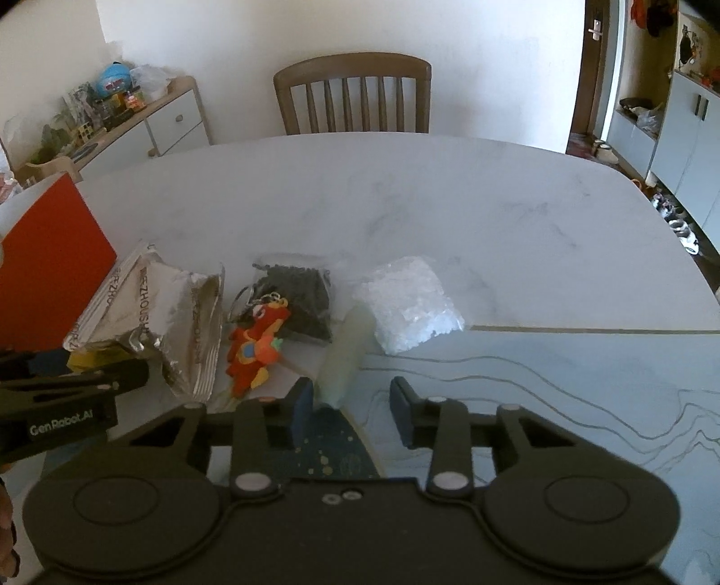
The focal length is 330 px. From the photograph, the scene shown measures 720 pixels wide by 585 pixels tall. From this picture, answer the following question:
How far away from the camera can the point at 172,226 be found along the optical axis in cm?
29.9

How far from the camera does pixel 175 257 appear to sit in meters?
0.264

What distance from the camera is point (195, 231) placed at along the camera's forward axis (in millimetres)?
286

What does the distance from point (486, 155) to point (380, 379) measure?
0.292 meters

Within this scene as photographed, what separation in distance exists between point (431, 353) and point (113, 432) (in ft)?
0.668

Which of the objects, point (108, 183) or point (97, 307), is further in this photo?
point (108, 183)

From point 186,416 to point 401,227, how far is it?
214mm

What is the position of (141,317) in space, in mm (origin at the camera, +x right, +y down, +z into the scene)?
(-121, 5, 164)

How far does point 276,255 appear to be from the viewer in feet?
0.815

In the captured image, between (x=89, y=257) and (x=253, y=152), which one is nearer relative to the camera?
(x=89, y=257)

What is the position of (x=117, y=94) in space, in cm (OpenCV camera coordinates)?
(-72.3, -65.3, 67.1)

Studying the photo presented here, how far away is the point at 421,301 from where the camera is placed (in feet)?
0.609

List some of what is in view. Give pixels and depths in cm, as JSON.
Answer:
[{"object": "white marble table", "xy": [450, 203], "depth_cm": 27.2}, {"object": "red plush keychain", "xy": [257, 351], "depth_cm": 17.1}]

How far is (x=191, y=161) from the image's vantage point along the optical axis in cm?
40.4

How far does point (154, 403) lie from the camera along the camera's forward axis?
0.175m

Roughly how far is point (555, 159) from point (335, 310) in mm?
336

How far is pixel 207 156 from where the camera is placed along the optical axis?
40.3 cm
